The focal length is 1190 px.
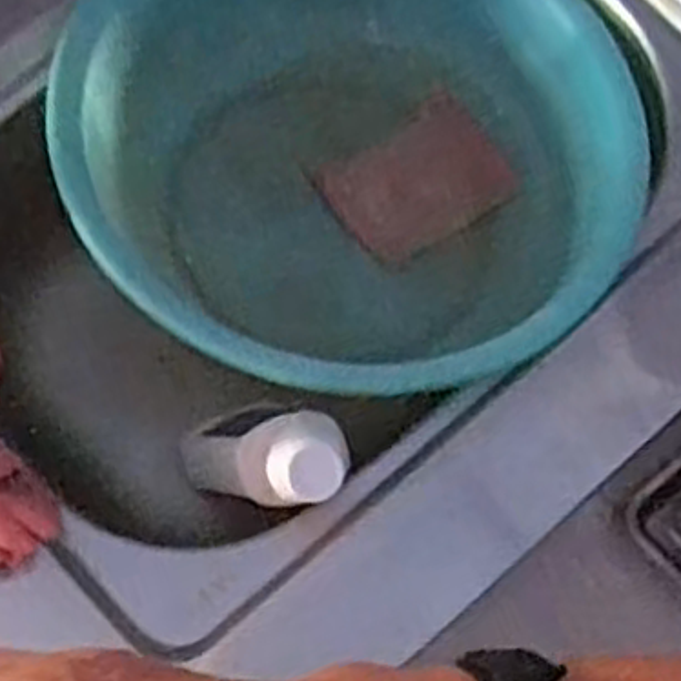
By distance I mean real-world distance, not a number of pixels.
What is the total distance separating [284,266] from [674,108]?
0.859 ft

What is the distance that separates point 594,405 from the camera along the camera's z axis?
2.222 ft

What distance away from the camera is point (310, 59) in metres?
0.844

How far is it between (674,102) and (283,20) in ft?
0.858

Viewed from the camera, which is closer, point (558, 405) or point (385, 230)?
point (558, 405)

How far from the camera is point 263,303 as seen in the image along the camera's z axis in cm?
79.5

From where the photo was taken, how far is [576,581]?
1.377 metres

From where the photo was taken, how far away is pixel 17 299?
81.5 cm

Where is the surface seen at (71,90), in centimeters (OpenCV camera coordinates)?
(-15.3, -13.9, 70.7)

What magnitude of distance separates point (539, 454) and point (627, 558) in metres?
0.776

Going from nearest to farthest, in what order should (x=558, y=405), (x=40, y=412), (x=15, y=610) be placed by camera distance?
(x=15, y=610), (x=558, y=405), (x=40, y=412)

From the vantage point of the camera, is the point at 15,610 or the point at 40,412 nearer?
the point at 15,610

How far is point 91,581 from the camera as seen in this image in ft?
2.073

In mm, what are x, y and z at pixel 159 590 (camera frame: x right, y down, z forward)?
(-99, 136, 636)

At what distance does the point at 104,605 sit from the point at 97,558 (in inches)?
1.09

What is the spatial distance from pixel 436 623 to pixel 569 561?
2.603 feet

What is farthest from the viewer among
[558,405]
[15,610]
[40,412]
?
[40,412]

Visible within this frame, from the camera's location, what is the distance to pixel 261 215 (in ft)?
2.684

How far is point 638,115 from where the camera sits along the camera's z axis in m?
0.771

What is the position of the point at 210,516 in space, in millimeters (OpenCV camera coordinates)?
(-89, 121, 808)

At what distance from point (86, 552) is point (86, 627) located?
1.67 inches

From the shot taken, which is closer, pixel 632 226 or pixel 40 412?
pixel 632 226

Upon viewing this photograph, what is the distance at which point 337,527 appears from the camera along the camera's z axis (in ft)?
2.155
